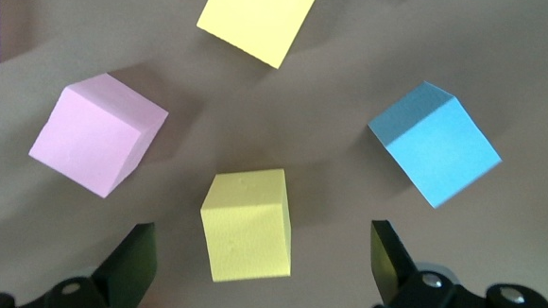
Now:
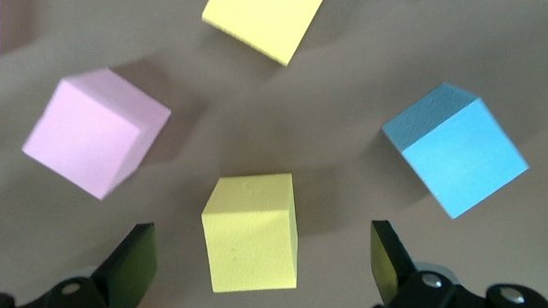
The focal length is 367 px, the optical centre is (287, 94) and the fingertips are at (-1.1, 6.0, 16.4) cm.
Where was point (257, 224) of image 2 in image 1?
[252, 217]
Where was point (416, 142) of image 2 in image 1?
[399, 137]
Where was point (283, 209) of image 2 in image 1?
[277, 202]
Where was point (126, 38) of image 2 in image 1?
[123, 44]
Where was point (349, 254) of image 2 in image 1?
[339, 243]
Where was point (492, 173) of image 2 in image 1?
[469, 165]
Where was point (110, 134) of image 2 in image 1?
[111, 136]
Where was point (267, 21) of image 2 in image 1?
[259, 29]
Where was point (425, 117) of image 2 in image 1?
[407, 114]
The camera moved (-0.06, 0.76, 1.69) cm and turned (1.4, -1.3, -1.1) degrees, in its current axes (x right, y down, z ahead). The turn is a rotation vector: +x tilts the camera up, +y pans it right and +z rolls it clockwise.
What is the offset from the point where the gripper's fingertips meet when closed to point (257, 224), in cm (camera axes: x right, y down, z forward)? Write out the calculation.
Match in image 1: (252, 217)
Lens distortion: small
Corrected for the turn = (252, 217) rotated by (-1.4, 1.3, 1.1) degrees = (258, 226)
Parallax in y = 226 - 224 = 2 px, too small to triangulate
Estimated depth: about 24.5 cm
Right of the camera = (x - centre x) * depth / focal length = (257 - 287) * 24.5 / 367 = -2.0 cm
Down from the camera = (y - centre y) * depth / focal length = (224 - 94) * 24.5 / 367 = 8.7 cm
Offset = (right, down, depth) - fingertips = (-2.0, 8.7, 24.5) - (-1.1, 6.0, 16.4) = (-0.9, 2.7, 8.1) cm
Between the fingers? no
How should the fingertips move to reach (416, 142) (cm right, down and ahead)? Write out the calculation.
Match in image 1: (399, 137)
Lens distortion: small
Corrected for the turn = (399, 137) rotated by (-1.4, 1.3, 1.1) degrees = (408, 149)
Parallax in x = 408 - 416 = -8 px, too small to triangulate
Estimated depth: about 23.5 cm
Right of the camera = (x - centre x) * depth / focal length = (416 - 287) * 23.5 / 367 = 8.3 cm
Down from the camera = (y - centre y) * depth / focal length = (142 - 94) * 23.5 / 367 = 3.1 cm
Offset = (right, down, depth) - fingertips = (8.3, 3.1, 23.5) - (-1.1, 6.0, 16.4) = (9.4, -2.9, 7.1) cm
Between the fingers? no
